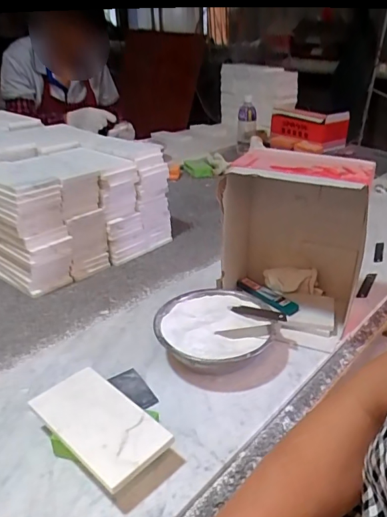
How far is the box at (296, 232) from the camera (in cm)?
67.2
